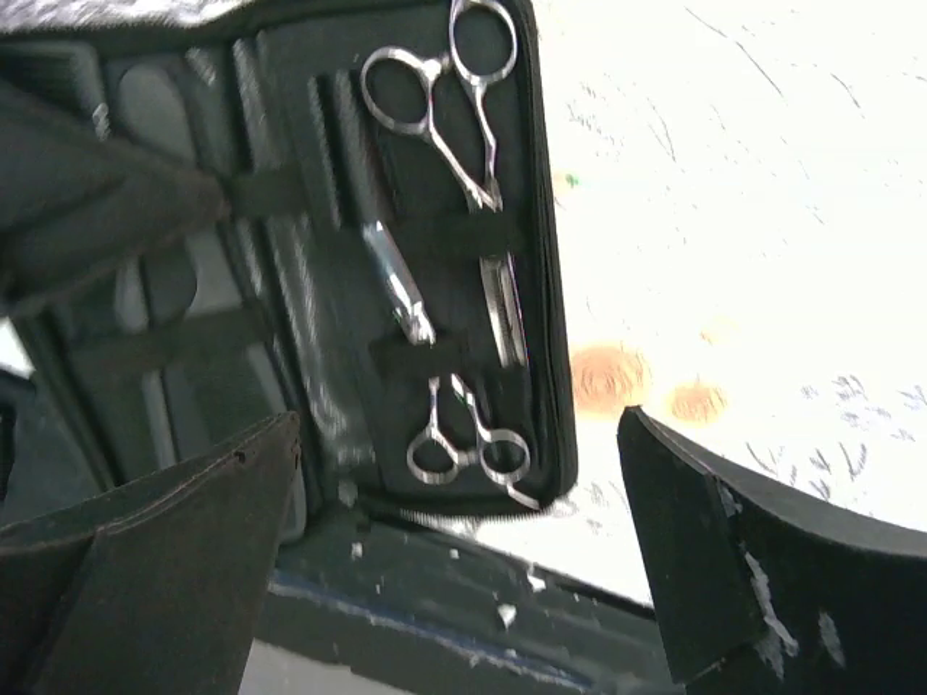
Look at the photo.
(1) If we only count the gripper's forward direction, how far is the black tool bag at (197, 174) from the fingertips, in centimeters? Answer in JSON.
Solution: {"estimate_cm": 8.8}
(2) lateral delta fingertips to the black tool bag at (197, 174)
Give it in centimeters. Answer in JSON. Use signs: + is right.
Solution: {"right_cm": -8.9}
